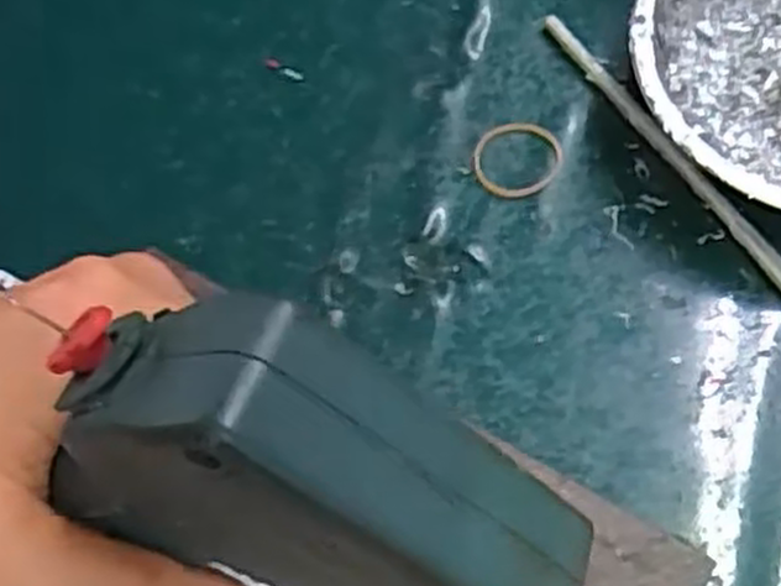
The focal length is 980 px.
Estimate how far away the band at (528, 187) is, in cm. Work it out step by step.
Edge pixels: (470, 160), (563, 160)
True size ≈ 3.3 cm
Size in pixels = 563 - 470 = 93 px
Distance = focal length * true size / size in pixels = 980 * 3.3 / 93 = 34.8 cm
